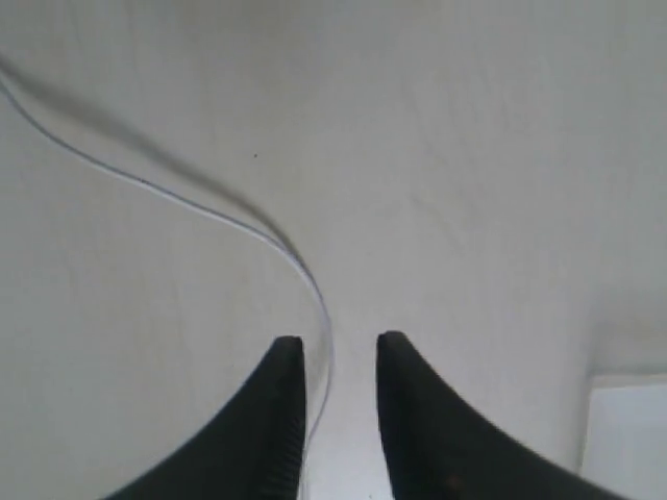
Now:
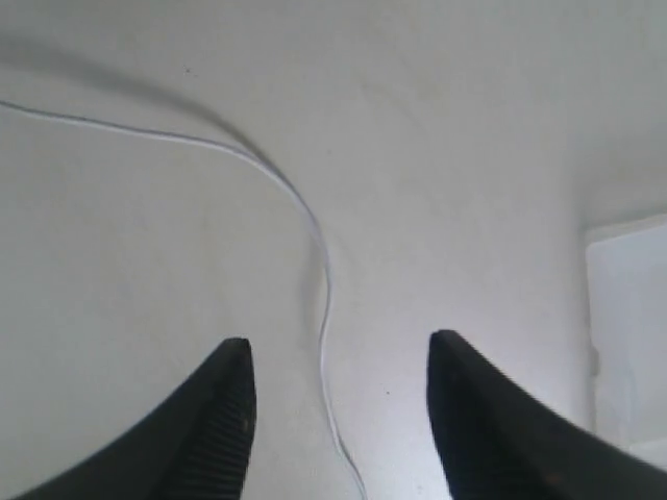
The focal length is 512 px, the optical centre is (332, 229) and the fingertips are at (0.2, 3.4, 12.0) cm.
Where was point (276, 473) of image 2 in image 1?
out of view
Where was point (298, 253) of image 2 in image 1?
[309, 344]
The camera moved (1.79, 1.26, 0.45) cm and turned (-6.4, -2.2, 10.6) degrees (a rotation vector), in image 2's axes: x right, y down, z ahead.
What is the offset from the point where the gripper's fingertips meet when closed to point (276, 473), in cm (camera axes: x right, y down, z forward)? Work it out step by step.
Same point in image 1: out of view, so can't triangulate
Depth ~ 22.3 cm
Right of the camera = (x - centre x) * depth / focal length = (276 - 332) * 22.3 / 512 = -2.4 cm
Down from the camera = (y - centre y) * depth / focal length = (473 - 229) * 22.3 / 512 = 10.6 cm
From the fingertips = (right, down, depth) - fingertips = (-2.4, 10.6, 22.3) - (0.2, 3.4, 12.0) = (-2.6, 7.2, 10.3) cm
If I closed now, would that point be between the fingertips? no
